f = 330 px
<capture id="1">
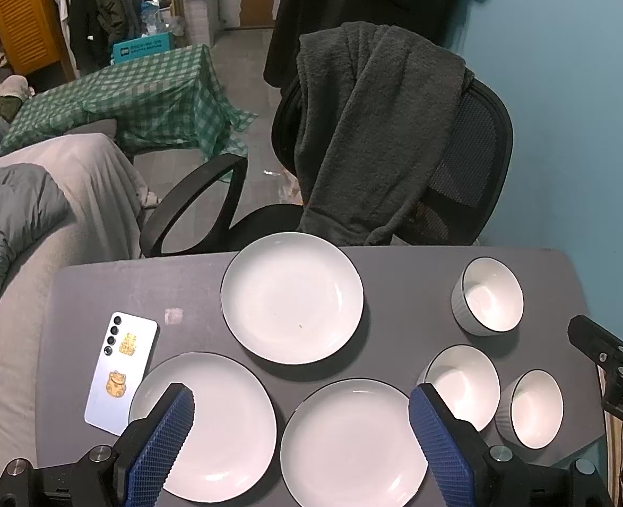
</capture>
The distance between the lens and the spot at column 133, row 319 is 36.7 cm.
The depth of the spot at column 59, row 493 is 4.5 cm.
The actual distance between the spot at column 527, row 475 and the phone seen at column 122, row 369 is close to 41.0 cm.
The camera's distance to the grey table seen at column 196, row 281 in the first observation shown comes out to 40.8 cm.
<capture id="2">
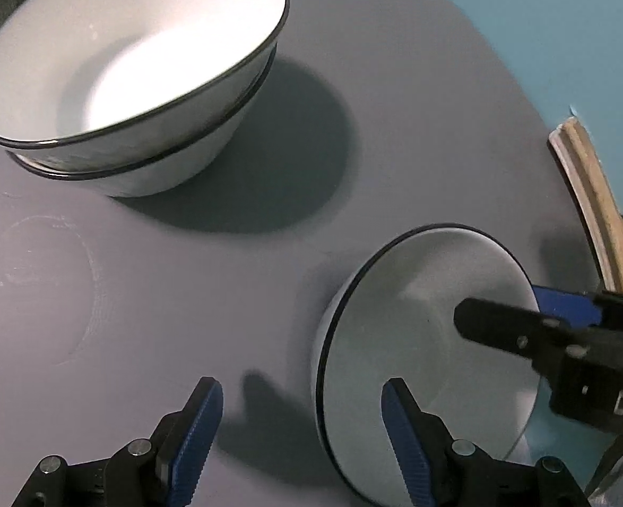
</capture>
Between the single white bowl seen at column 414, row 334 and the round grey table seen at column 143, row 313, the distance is 12.0 cm.
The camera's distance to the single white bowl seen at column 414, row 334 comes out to 14.2 cm.
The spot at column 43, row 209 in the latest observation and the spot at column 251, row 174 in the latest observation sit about 10.3 cm from each other.
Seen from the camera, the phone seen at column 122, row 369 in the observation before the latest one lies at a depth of 33.4 cm.
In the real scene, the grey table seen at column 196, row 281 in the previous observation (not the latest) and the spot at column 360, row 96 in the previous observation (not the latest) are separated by 38.3 cm, point to point.
